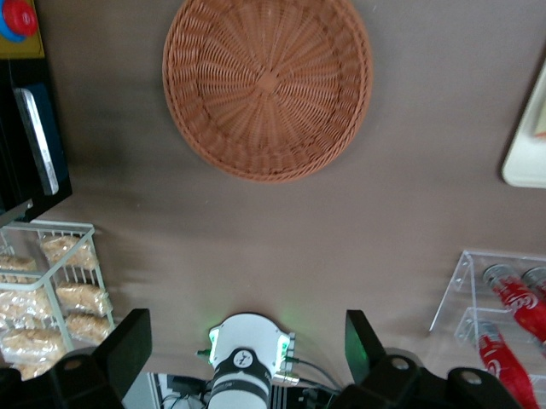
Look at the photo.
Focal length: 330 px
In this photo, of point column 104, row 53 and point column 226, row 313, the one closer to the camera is point column 104, row 53.
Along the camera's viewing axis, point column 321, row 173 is 577 millimeters out.
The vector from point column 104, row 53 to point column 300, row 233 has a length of 447 millimeters.
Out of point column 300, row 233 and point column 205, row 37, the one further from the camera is point column 300, row 233.
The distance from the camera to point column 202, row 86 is 510 millimeters.
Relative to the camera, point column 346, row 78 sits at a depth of 477 millimeters.
